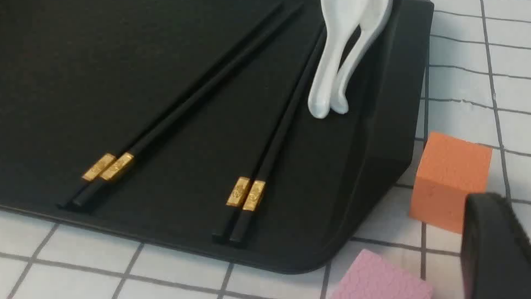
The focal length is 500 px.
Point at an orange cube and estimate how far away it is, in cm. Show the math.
Location: (450, 178)
Edge pixels: (437, 227), (463, 139)
Apparent size = √((463 − 437)² + (227 − 139)²) = 92 px
Physical size ≈ 4.7 cm
Distance from the camera = focal length × physical size / apparent size = 500 × 4.7 / 92 = 25.5 cm
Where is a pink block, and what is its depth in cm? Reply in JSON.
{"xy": [382, 279], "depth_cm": 20.6}
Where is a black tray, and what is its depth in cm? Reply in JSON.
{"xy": [61, 41], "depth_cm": 36.2}
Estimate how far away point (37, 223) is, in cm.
25.5
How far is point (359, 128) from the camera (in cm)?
30.5
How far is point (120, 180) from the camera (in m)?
0.274
